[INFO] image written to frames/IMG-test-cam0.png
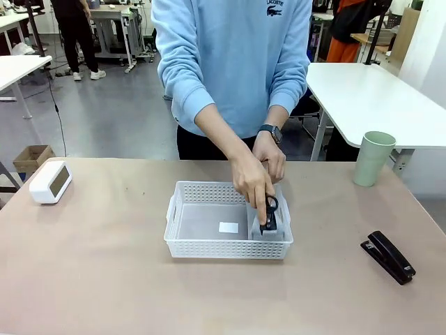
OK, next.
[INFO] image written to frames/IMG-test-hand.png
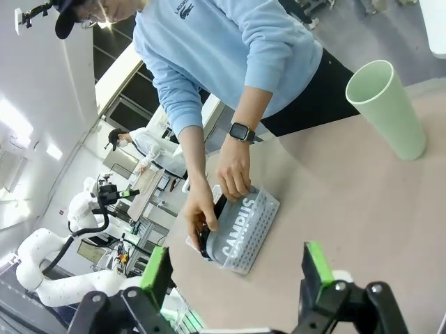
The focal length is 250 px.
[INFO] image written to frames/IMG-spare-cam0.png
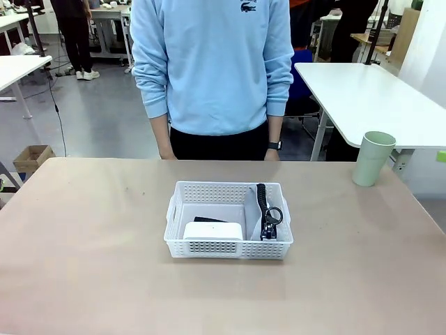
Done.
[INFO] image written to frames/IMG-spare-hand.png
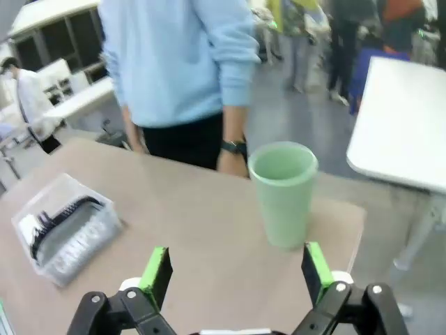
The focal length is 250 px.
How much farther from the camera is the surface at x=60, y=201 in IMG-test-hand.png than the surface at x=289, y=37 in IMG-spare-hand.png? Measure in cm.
213 centimetres
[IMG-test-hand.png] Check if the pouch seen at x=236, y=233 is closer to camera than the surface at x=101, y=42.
yes
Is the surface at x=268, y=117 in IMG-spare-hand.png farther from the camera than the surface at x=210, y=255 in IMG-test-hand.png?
yes
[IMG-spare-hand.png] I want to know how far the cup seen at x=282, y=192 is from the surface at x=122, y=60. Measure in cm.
59 centimetres
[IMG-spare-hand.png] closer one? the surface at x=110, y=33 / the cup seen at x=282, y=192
the cup seen at x=282, y=192
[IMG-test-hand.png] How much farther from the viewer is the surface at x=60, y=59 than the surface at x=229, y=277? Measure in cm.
174 centimetres
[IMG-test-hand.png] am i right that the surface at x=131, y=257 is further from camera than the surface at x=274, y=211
yes
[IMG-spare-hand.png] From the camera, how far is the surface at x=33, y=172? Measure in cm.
87 centimetres
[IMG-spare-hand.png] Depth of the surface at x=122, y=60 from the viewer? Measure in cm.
62 centimetres
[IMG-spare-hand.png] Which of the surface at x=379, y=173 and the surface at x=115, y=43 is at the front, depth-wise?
the surface at x=379, y=173
